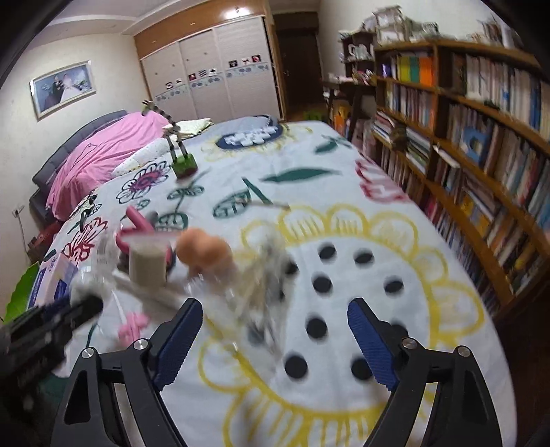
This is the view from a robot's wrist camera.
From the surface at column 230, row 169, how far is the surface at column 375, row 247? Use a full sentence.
The segment joining the surface at column 230, row 169 and the surface at column 375, row 247 has a length of 10.3 inches.
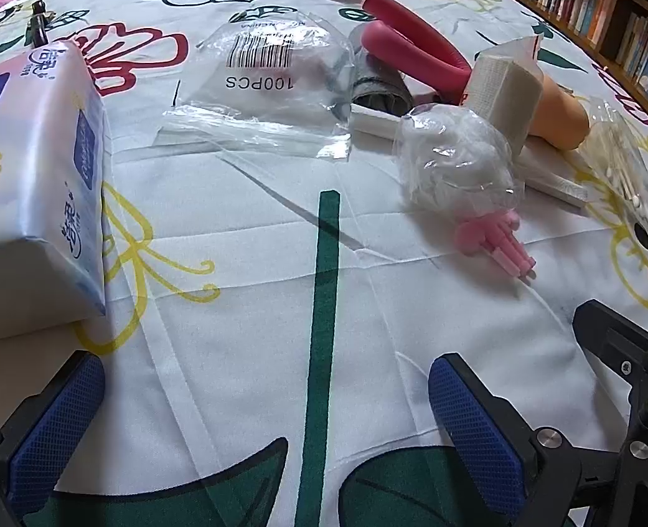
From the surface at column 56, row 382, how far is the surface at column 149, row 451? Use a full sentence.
The segment joining the surface at column 56, row 382 and the surface at column 149, row 451 has a length of 1.3 inches.
